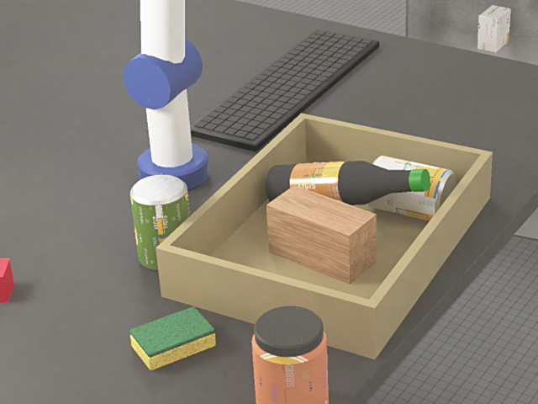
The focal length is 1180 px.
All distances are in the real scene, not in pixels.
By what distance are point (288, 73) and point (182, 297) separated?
0.647 metres

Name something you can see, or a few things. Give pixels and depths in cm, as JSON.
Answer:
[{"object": "keyboard", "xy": [282, 90], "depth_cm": 198.2}, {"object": "jar", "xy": [290, 357], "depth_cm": 124.0}]

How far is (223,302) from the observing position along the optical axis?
1472 mm

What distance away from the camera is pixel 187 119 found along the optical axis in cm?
172.4

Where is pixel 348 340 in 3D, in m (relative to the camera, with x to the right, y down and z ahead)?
(0.094, 0.164, 1.399)

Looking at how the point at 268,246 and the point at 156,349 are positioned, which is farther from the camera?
the point at 268,246

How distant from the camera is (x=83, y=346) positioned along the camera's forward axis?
4.729ft

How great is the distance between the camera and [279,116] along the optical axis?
1.899 metres

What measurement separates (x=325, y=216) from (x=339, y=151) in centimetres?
26.1

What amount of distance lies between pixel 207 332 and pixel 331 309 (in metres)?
0.152

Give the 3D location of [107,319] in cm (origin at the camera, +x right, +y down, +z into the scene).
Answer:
(-20.3, 14.7, 148.6)

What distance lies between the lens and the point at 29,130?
193.5 cm

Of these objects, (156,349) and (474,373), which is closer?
(156,349)

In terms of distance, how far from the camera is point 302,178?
162.0cm

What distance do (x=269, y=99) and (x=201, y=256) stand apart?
55.0cm

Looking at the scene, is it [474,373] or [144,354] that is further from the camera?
[474,373]

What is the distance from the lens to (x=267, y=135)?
1856 millimetres

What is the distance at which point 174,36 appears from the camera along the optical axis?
1.632 meters
